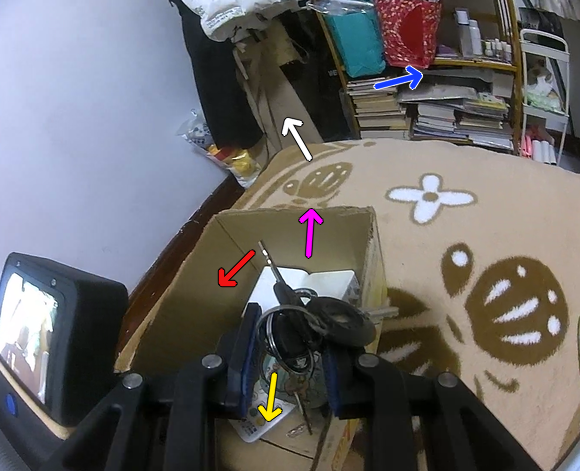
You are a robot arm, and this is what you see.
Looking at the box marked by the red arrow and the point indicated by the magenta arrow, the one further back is the box marked by the red arrow.
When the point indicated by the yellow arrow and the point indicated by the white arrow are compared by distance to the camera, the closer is the point indicated by the yellow arrow.
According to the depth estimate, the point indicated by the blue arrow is 775 millimeters from the camera.
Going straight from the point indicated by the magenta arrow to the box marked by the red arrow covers 110 millimeters.
